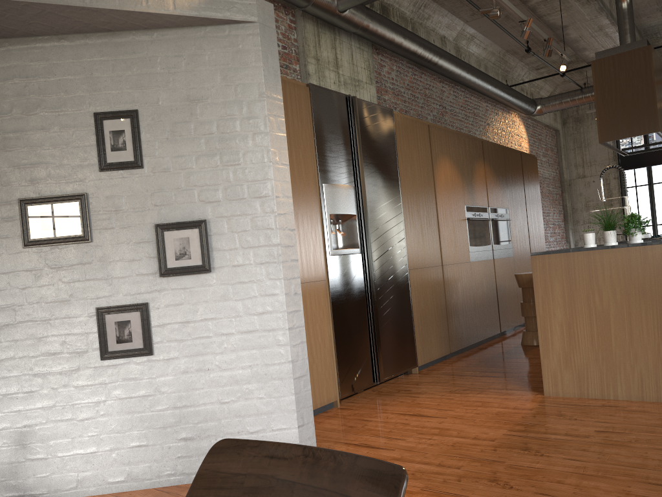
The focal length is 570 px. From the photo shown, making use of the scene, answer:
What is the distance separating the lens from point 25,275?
11.9 ft

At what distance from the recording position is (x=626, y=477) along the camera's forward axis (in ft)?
10.3

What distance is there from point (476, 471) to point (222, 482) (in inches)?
85.5

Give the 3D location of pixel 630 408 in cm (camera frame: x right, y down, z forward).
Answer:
(231, 109, 442)

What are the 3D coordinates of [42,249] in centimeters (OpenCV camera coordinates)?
(-184, -11, 365)

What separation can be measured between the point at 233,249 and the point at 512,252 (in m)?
6.70

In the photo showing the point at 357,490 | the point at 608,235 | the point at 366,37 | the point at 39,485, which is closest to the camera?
the point at 357,490

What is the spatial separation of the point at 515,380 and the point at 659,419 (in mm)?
1724

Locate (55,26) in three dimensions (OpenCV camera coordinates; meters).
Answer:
(-1.71, -1.49, 3.56)

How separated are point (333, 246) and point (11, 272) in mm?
2931

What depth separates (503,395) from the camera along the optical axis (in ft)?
17.0

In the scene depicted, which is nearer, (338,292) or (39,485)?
(39,485)

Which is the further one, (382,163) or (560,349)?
(382,163)

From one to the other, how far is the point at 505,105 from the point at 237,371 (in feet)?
31.6

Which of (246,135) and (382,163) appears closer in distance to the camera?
(246,135)

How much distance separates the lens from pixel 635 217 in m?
4.58

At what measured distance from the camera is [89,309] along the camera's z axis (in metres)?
3.67

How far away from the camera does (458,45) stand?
402 inches

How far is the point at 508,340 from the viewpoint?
835 centimetres

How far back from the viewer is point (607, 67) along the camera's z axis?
6.99 metres

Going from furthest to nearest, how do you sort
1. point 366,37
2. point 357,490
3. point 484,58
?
point 484,58 > point 366,37 > point 357,490

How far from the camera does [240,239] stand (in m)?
3.75

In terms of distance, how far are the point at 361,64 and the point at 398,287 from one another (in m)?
3.21
